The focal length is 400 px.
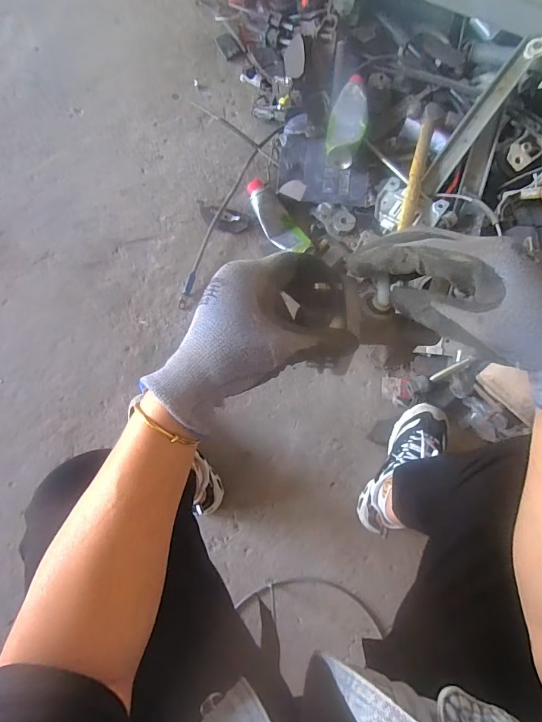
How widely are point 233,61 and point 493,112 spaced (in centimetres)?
57.2

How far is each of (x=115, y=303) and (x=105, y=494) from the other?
0.664 m

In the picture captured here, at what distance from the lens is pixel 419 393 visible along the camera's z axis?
0.804 m

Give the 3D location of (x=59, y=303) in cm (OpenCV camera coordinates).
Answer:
(-43.7, -11.8, 82.1)

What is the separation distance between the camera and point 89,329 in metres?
0.822

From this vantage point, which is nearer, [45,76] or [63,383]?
[63,383]

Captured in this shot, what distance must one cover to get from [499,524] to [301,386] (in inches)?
20.07

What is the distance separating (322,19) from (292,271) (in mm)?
919

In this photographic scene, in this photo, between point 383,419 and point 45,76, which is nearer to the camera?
point 383,419

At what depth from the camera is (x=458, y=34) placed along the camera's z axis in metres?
0.865

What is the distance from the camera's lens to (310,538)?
78.7 centimetres

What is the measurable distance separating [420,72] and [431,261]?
33.24 inches

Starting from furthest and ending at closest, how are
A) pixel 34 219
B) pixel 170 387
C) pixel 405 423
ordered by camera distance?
pixel 34 219
pixel 405 423
pixel 170 387

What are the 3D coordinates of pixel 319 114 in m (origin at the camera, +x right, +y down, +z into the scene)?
(0.103, -0.526, 0.847)

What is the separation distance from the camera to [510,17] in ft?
2.516

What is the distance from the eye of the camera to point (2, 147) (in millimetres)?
873

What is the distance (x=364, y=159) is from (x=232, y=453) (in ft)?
2.182

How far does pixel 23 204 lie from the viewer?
2.797 feet

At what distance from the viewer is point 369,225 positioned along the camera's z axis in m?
0.827

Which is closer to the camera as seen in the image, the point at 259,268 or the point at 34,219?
the point at 259,268

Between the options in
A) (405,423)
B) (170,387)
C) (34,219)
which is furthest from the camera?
(34,219)

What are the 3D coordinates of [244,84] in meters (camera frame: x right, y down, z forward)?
(-0.061, -0.629, 0.901)

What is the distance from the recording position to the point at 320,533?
31.12 inches
